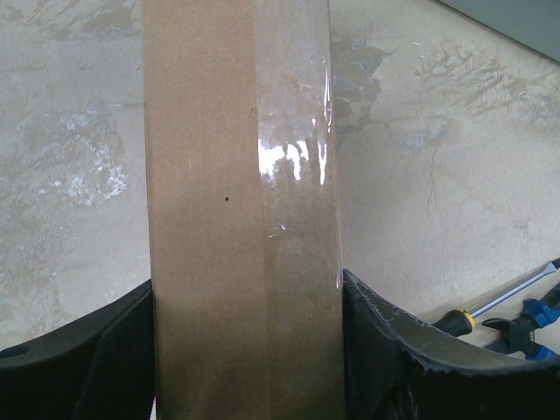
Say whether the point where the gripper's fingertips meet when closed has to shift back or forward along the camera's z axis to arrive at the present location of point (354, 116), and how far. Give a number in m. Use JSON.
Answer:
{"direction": "forward", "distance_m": 0.162}

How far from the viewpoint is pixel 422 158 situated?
0.313 m

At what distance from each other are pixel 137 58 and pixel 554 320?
0.391m

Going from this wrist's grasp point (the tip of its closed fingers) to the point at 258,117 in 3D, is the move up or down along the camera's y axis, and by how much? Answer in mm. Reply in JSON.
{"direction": "up", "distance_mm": 53}

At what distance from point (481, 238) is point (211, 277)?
10.91 inches

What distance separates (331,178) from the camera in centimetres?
11.8

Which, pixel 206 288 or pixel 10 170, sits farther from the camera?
pixel 10 170

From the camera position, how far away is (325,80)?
0.117 meters

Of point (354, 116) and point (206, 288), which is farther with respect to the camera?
point (354, 116)

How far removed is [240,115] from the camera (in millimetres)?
114

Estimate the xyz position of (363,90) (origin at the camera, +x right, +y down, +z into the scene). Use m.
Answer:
(0.069, -0.099, 0.311)

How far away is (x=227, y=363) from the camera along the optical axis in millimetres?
112

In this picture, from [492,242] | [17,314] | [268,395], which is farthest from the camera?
[492,242]

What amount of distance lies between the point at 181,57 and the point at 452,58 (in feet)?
0.921

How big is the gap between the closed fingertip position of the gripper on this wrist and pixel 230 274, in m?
0.037

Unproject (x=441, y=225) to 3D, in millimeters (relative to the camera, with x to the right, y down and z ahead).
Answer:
(134, 13, 312)

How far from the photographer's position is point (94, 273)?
0.290 meters

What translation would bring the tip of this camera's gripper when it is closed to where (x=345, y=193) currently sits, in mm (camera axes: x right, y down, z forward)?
(62, -39, 159)

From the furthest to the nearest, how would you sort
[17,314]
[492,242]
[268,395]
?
[492,242] → [17,314] → [268,395]

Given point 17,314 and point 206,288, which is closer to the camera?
point 206,288

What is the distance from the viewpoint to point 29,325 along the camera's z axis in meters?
0.285

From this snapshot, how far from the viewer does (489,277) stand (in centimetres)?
31.4

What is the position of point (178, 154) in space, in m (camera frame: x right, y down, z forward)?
(-0.031, -0.017, 0.114)

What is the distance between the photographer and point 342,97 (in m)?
0.309

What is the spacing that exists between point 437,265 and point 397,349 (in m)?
0.257

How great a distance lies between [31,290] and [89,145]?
121mm

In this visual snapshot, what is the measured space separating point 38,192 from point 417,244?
30.6 cm
